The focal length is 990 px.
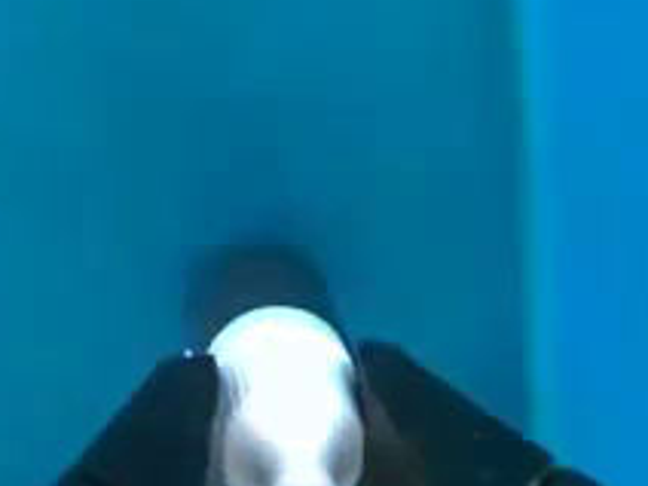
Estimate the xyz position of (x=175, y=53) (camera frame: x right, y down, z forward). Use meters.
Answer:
(-0.018, -0.023, 0.118)

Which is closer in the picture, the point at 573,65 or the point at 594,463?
the point at 573,65

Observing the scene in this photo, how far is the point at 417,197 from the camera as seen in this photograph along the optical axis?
0.428ft

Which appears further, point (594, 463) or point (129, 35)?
point (594, 463)

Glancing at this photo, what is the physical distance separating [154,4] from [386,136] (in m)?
0.034

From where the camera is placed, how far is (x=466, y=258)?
5.31 inches

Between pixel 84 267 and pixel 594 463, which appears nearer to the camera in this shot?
pixel 84 267

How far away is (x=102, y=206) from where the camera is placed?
12.2 cm

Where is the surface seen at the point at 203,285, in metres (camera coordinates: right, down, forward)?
(-0.016, 0.006, 0.128)

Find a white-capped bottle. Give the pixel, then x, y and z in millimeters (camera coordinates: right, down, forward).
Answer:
[279,417], at (-5, 16, 94)

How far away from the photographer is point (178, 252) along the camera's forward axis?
126mm

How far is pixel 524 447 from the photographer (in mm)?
81

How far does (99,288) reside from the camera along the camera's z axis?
126mm

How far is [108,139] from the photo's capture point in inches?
4.70

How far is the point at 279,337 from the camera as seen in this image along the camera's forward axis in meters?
0.102
